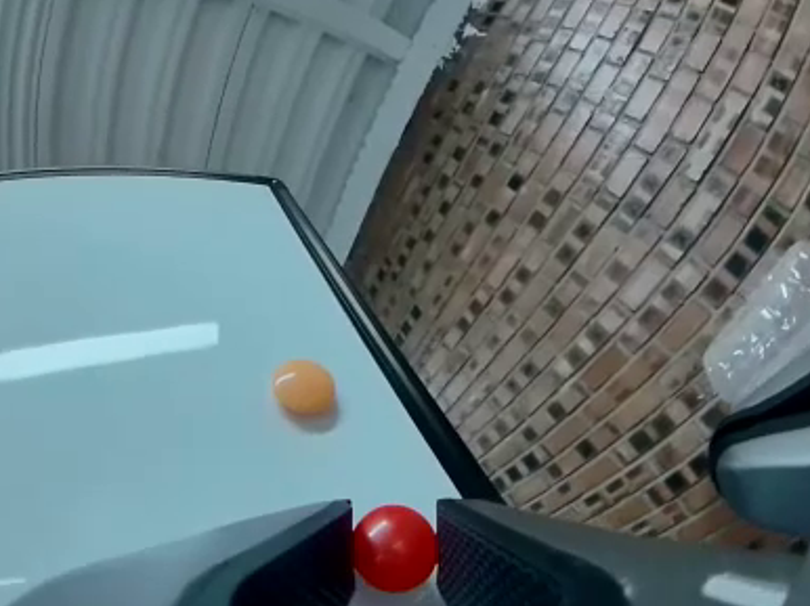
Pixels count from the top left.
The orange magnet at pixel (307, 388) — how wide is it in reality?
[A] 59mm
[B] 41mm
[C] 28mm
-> C
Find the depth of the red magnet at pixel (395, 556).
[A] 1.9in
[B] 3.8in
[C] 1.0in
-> B
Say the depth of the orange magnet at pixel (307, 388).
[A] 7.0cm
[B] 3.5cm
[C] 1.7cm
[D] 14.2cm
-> D
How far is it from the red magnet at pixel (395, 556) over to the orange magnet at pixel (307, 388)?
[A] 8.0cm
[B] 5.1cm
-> A
